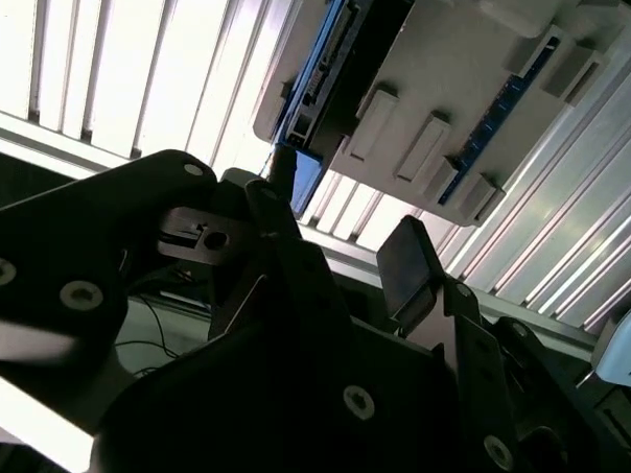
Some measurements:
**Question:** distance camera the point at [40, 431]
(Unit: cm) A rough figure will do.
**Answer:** Estimated at 6 cm.

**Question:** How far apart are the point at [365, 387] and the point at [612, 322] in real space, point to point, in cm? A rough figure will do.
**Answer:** My estimate is 45 cm.

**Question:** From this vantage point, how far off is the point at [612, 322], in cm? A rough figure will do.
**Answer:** 41 cm, roughly.

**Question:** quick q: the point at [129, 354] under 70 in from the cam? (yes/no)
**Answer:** yes

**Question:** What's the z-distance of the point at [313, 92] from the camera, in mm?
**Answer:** It's 162 mm away.

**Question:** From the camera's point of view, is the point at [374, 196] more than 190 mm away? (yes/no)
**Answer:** yes

